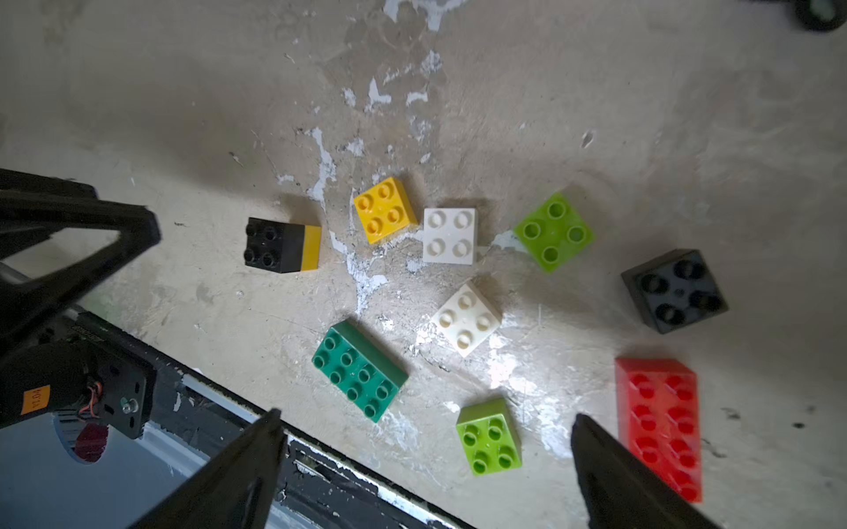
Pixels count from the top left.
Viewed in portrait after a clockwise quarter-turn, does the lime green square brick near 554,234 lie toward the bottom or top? Bottom.
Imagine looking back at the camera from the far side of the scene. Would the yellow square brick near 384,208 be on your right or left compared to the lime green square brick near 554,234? Right.
